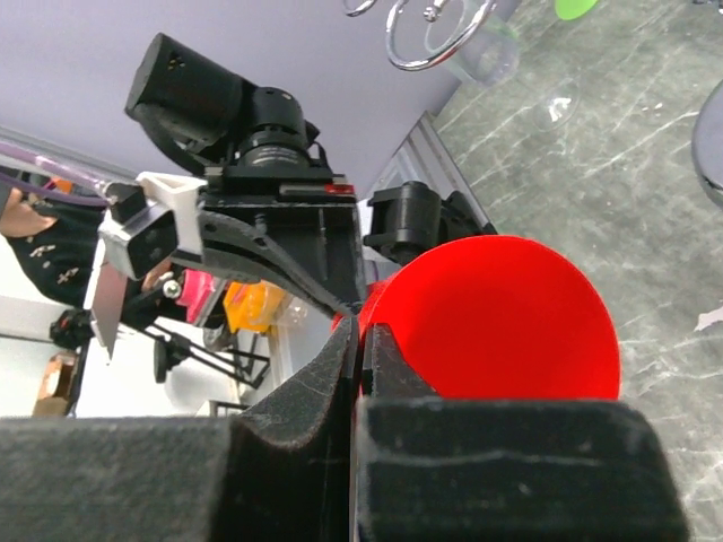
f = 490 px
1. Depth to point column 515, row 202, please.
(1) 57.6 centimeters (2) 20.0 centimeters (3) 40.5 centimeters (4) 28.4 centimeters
1
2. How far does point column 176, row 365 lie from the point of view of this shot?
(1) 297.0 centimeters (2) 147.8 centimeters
1
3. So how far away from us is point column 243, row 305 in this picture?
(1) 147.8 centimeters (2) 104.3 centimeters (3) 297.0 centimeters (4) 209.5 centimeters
2
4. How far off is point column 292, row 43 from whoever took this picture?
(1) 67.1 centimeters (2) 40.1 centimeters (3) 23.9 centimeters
1
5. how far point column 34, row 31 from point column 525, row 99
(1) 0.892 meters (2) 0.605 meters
2
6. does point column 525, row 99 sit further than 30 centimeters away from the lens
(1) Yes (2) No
1
